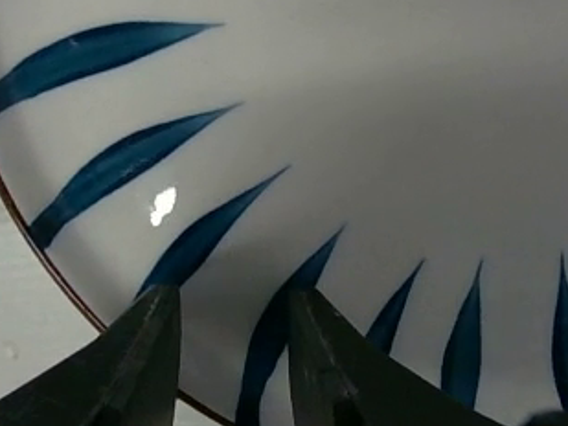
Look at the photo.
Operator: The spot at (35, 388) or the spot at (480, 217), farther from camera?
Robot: The spot at (480, 217)
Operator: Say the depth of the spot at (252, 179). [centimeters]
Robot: Approximately 14.5 cm
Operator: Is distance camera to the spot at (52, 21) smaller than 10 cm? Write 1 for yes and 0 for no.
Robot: 0
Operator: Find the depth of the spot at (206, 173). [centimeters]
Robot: Approximately 14.4 cm
